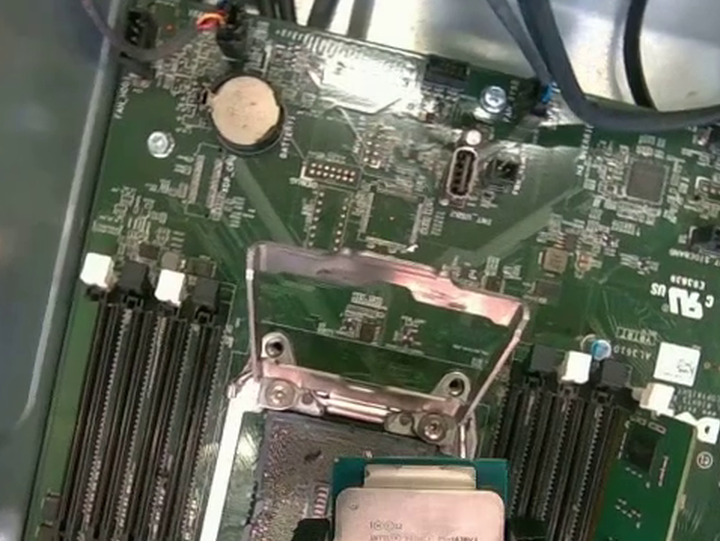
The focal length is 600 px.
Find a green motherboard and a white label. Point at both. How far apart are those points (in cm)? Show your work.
Green motherboard: at (582, 222), depth ~ 18.3 cm
White label: at (677, 365), depth ~ 18.5 cm
Offset across the image ~ 5.3 cm
Depth offset = 18.5 - 18.3 = 0.2 cm
Distance = sqrt(offset across the image**2 + depth offset**2) = sqrt(5.3**2 + 0.2**2) = 5.3 cm
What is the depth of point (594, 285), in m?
0.183
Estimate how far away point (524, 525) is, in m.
0.146
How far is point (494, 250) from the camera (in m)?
0.182
